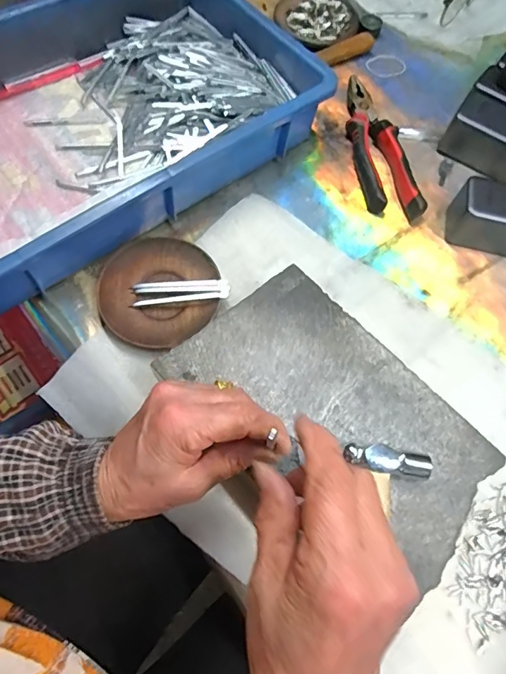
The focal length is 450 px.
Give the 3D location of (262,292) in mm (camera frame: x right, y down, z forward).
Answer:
(8, -37, 385)

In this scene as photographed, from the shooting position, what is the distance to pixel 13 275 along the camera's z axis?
1.207ft

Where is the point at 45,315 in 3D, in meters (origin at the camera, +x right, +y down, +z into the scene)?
(-0.205, -0.021, 0.444)

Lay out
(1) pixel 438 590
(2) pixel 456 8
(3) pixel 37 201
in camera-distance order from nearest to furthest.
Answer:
(1) pixel 438 590 → (3) pixel 37 201 → (2) pixel 456 8

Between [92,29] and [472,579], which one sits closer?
[472,579]

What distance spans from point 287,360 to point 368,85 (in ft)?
1.387

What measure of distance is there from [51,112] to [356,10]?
1.418ft

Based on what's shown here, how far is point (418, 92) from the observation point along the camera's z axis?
1.952ft

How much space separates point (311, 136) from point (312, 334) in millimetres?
286

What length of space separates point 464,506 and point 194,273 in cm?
30.6

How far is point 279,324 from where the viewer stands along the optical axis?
1.221 feet

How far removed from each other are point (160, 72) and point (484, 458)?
0.512 meters

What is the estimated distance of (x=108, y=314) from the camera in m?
0.427

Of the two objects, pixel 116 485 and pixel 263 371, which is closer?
pixel 116 485

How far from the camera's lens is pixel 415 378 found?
0.363 m

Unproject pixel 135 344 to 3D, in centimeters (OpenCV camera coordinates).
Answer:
(-11.0, 0.7, 42.2)

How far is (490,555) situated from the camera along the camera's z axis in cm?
36.6

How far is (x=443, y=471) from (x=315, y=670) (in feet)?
0.661

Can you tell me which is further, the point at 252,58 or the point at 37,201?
the point at 252,58

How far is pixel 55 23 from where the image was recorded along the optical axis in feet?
1.648

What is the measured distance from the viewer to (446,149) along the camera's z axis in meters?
0.545

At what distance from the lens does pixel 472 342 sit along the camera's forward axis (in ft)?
1.461

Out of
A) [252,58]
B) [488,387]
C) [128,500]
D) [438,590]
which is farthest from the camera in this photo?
[252,58]
